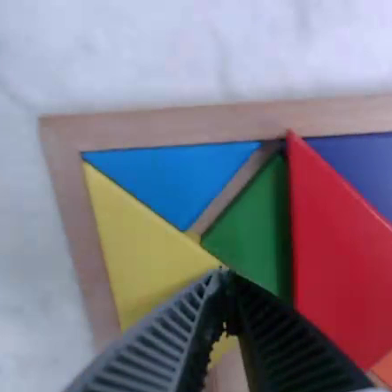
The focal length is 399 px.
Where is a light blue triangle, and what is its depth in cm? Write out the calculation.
Pixel: (175, 177)
Edge pixels: (172, 146), (177, 228)
Size in the image = √((177 - 172)² + (228 - 146)²) = 82 px
Physical size ≈ 2.6 cm
Depth = focal length · physical size / size in the image = 399 · 2.6 / 82 = 12.7 cm
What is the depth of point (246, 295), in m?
0.114
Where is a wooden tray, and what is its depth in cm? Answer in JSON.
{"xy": [259, 114], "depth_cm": 11.6}
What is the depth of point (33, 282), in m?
0.134
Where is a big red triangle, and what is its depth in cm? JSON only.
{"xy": [348, 256], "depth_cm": 12.6}
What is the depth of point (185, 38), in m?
0.111
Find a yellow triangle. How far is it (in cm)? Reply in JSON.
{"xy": [140, 248], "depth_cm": 13.0}
